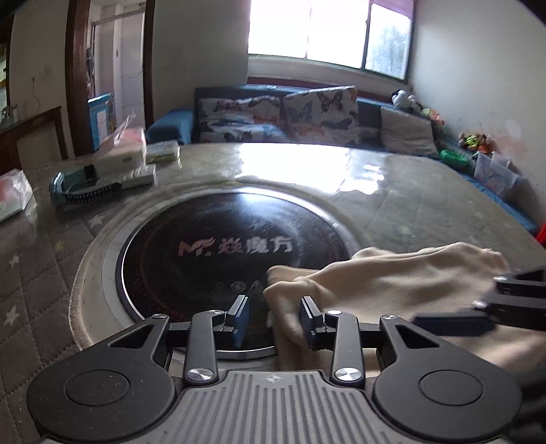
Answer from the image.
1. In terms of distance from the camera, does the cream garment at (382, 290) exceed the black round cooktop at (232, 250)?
nope
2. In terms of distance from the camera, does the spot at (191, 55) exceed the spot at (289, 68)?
nope
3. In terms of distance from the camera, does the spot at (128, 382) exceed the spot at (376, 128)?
nope
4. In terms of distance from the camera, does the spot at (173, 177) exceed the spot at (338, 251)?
yep
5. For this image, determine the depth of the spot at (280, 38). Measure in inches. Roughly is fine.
80 in
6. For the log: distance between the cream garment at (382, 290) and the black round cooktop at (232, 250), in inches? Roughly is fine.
6 in
